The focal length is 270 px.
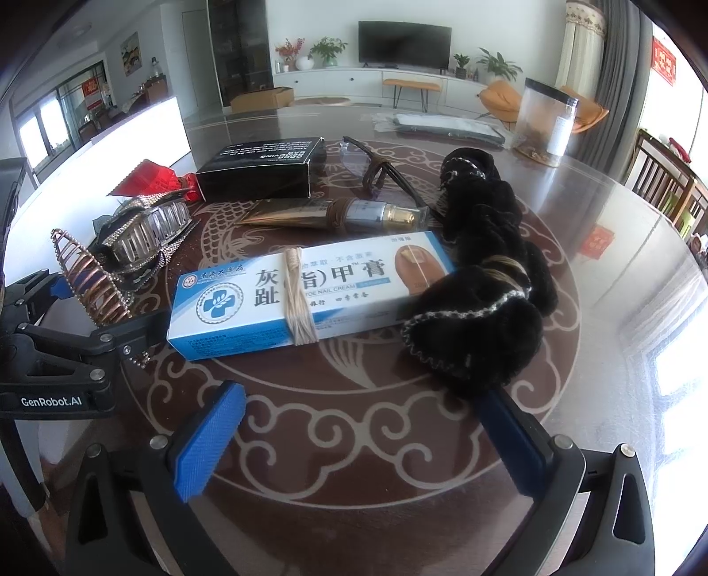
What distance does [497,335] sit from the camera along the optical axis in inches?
3.62

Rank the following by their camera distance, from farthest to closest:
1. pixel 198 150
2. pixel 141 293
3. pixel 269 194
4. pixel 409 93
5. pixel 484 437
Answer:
pixel 409 93 > pixel 198 150 > pixel 269 194 > pixel 141 293 > pixel 484 437

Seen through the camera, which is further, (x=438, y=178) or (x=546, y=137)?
(x=546, y=137)

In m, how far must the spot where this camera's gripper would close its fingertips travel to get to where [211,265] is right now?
0.12

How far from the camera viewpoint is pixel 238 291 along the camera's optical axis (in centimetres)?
11.7

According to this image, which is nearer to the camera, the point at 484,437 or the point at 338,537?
the point at 338,537

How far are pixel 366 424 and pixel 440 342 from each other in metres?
0.05

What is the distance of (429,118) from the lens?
1.060ft

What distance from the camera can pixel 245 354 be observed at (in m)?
0.13

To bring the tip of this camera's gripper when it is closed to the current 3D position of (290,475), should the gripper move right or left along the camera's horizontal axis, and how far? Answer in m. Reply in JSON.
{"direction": "left", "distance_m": 0.029}

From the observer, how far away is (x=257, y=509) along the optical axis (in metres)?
0.08

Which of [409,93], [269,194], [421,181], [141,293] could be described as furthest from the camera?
[409,93]

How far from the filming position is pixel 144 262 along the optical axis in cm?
13.9

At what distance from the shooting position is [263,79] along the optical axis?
2166 mm

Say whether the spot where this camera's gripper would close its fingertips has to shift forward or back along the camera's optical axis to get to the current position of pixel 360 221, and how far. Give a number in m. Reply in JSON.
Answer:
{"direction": "forward", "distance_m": 0.024}

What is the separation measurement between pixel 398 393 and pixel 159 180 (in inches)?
8.10

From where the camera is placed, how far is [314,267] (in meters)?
0.12

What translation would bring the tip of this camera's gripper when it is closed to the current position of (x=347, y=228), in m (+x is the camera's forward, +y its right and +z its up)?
(0.028, -0.008, 0.081)

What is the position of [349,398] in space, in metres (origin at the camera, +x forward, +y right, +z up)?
(0.114, -0.004, -0.041)

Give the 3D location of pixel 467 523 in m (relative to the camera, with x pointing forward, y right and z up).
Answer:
(0.078, 0.045, -0.090)

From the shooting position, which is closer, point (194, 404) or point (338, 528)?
point (338, 528)

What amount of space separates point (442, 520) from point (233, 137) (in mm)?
479

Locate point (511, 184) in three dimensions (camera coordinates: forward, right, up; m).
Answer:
(0.231, 0.159, 0.124)

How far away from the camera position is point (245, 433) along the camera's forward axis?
0.337 feet

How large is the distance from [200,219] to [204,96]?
478.7cm

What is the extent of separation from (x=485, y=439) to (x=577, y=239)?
20.5cm

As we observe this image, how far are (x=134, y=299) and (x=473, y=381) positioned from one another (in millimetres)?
215
